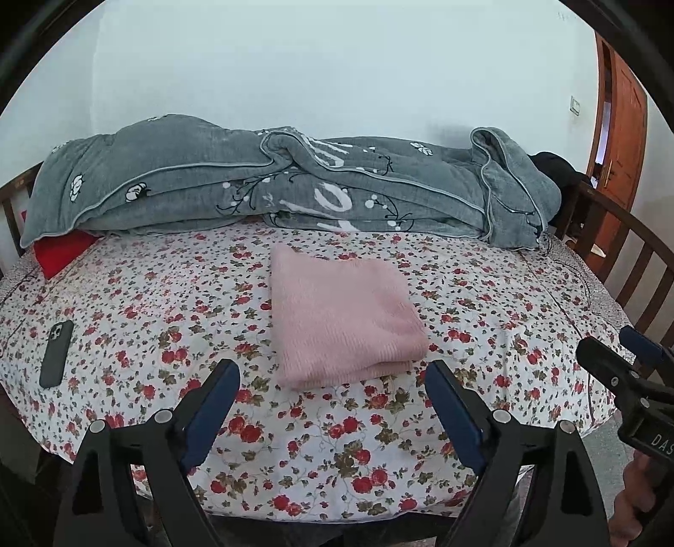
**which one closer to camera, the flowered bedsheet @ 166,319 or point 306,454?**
point 306,454

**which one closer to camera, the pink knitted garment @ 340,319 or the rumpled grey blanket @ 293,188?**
the pink knitted garment

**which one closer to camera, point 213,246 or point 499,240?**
point 213,246

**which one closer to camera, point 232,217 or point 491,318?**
point 491,318

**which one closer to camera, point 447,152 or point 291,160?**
point 291,160

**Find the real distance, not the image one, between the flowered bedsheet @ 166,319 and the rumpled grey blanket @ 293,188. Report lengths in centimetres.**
approximately 40.2 cm

